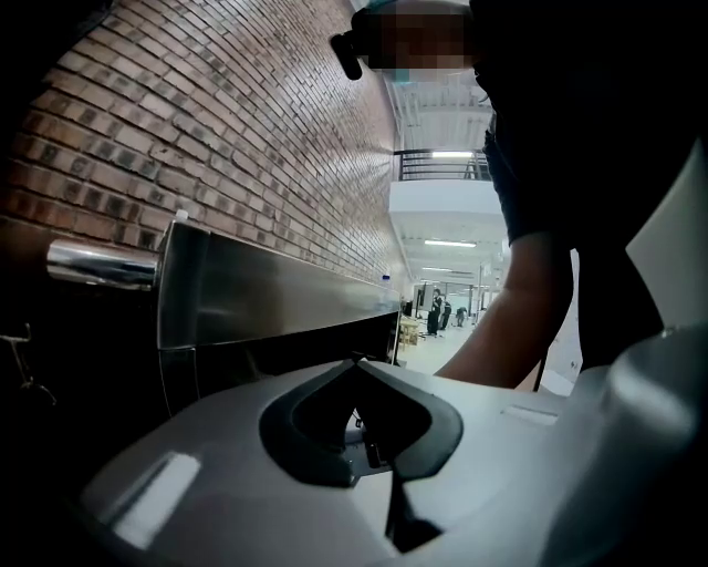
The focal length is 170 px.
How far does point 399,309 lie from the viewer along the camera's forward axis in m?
0.72

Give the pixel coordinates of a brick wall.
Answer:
(221, 134)

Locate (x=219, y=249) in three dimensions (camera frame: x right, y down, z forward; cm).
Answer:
(-9.0, -2.2, 9.3)

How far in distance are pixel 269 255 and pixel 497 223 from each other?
3.40 metres

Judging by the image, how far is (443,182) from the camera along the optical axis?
2338mm

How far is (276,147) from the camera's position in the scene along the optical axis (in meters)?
0.59

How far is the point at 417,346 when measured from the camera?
12.751 ft

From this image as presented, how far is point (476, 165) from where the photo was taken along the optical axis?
2.25m

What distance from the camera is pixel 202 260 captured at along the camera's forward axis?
8.4cm

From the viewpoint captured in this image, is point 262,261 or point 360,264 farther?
point 360,264

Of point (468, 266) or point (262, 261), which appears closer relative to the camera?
point (262, 261)

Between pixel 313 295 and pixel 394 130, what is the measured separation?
14.139ft

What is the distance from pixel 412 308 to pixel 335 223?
4.42 meters

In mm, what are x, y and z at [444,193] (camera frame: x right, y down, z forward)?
(1474, -1449, 2327)

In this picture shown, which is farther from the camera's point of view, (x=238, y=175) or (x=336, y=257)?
(x=336, y=257)

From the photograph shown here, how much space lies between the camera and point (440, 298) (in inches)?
186.48

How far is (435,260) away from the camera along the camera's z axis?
4.68 metres

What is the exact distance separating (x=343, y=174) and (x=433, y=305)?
444.2 cm
